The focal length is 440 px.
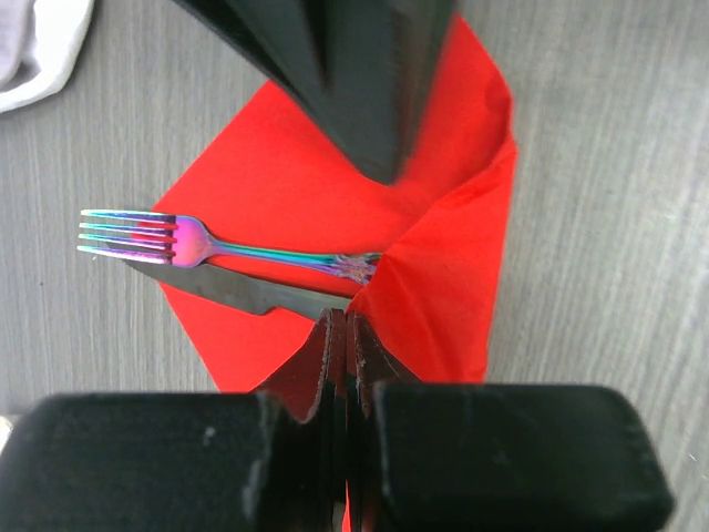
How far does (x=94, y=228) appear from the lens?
0.255 meters

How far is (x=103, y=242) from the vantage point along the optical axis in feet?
0.828

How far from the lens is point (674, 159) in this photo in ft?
0.444

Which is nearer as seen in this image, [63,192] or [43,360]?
[63,192]

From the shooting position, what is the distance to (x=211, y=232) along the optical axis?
0.729 ft

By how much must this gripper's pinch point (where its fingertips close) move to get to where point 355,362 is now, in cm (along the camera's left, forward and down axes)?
(-0.3, -5.4, 0.3)

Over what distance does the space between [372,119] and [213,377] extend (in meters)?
0.181

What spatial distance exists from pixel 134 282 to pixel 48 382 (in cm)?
13.7

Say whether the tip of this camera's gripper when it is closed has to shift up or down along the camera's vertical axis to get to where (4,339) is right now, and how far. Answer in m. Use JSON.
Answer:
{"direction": "down", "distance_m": 0.037}

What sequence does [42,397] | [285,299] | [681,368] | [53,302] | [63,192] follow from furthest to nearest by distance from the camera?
1. [42,397]
2. [53,302]
3. [63,192]
4. [285,299]
5. [681,368]

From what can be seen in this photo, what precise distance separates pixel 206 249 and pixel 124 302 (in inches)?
3.25

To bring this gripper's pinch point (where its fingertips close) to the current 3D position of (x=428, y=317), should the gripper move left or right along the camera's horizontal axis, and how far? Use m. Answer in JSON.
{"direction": "right", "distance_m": 0.032}

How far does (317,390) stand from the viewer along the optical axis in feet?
0.260

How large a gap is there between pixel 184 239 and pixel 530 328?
0.555 ft

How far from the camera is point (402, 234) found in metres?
0.175

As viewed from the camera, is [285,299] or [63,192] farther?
[63,192]

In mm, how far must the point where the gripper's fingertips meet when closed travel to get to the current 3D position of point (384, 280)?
34

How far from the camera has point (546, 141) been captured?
15.0cm

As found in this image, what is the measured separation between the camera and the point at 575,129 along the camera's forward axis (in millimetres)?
145

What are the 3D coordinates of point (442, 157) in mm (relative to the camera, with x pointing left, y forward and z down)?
(-33, 165, -42)

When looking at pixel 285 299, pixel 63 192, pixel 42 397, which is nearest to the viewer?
pixel 285 299

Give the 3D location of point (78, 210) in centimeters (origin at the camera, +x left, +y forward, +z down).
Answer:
(17.2, 26.7, -3.6)

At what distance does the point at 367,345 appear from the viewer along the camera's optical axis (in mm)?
107

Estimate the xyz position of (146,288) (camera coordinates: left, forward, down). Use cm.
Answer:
(12.1, 25.2, 1.2)

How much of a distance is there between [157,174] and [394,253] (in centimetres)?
14.2

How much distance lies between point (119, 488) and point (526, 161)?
15.5cm
